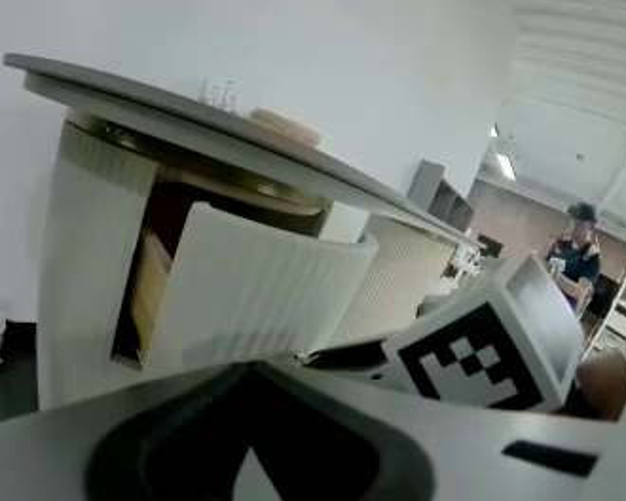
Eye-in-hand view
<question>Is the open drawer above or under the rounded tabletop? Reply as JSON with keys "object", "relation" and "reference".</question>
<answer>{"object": "open drawer", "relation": "under", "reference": "rounded tabletop"}</answer>
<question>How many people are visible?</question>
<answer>One person</answer>
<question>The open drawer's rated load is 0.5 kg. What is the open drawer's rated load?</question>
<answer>0.5 kg</answer>
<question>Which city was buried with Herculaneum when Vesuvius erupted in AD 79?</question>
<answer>Pompeii was buried along with Herculaneum in the eruption of AD 79.</answer>
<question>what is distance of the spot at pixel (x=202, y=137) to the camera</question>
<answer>5.7 inches</answer>
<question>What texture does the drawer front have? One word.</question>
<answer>Ribbed</answer>
